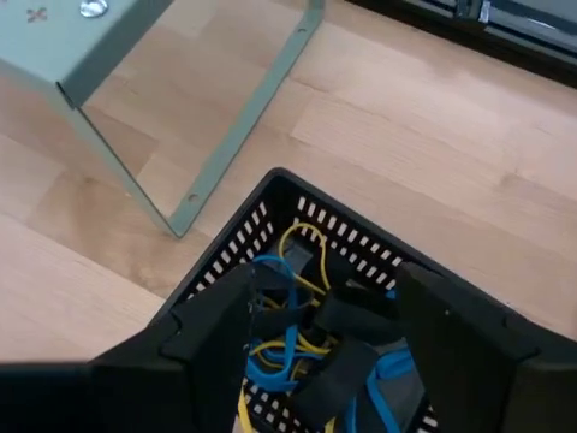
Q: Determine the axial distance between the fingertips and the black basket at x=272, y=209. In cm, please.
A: Around 12.2 cm
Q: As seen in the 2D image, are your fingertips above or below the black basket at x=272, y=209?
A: Below
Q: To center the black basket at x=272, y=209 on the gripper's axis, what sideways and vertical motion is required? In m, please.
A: Left: 0.024 m; down: 0.023 m
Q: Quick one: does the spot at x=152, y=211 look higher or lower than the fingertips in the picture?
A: Higher
